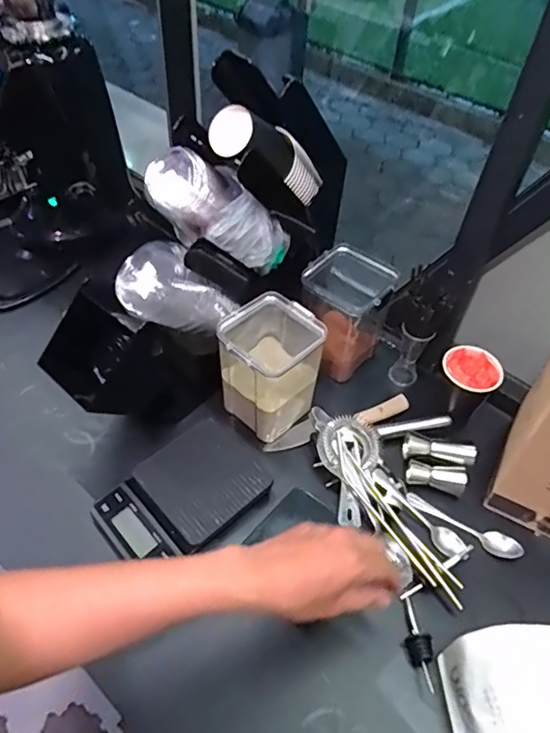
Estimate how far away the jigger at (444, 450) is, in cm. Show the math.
Opposite edges: (402, 446), (477, 454)
Physical span ≈ 10.4 cm
Apparent span = √((477 - 402)² + (454 - 446)²) = 75 px
Focal length ≈ 530 px
Distance from the camera = focal length × physical span / apparent span = 530 × 10.4 / 75 = 73.5 cm
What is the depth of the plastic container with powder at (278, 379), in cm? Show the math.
Opposite edges: (269, 292), (269, 444)
Physical span ≈ 21.0 cm
Apparent span = 444 - 292 = 152 px
Distance from the camera = focal length × physical span / apparent span = 530 × 21.0 / 152 = 73.2 cm
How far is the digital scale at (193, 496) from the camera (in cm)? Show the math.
Opposite edges: (114, 548), (249, 447)
Physical span ≈ 21.5 cm
Apparent span = √((249 - 114)² + (548 - 447)²) = 169 px
Distance from the camera = focal length × physical span / apparent span = 530 × 21.5 / 169 = 67.4 cm
